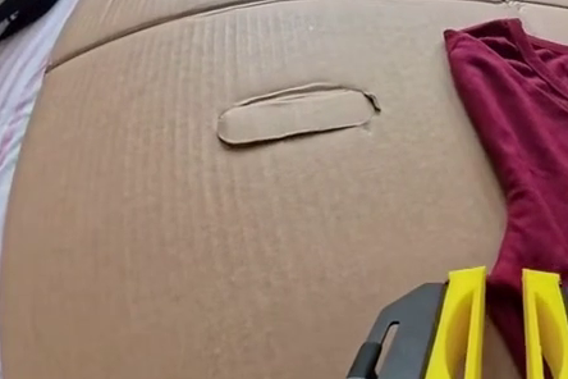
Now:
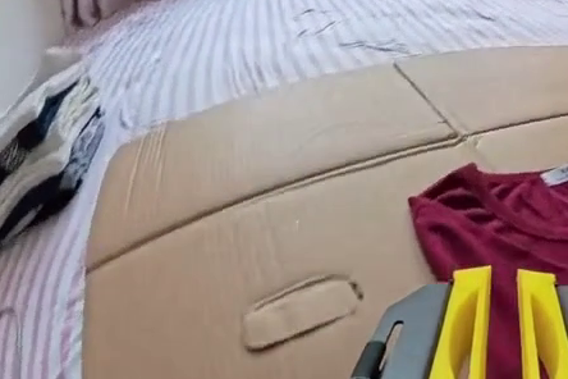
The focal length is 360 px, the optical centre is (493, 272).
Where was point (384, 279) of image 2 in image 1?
[407, 99]
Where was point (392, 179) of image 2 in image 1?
[425, 13]
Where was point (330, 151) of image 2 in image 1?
out of view
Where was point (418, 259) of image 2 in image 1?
[449, 90]
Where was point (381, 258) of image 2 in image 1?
[406, 79]
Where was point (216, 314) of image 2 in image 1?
[190, 108]
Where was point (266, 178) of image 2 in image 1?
out of view
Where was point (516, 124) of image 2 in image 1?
[559, 5]
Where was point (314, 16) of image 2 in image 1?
out of view
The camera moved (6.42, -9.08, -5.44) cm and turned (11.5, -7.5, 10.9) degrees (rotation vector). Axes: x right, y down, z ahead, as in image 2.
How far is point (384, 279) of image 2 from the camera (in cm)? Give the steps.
Same point in image 1: (407, 99)
Lens distortion: too large to triangulate
Estimated depth: about 41.0 cm
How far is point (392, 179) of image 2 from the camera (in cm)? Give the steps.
Same point in image 1: (425, 13)
Lens distortion: too large to triangulate
Estimated depth: about 50.4 cm
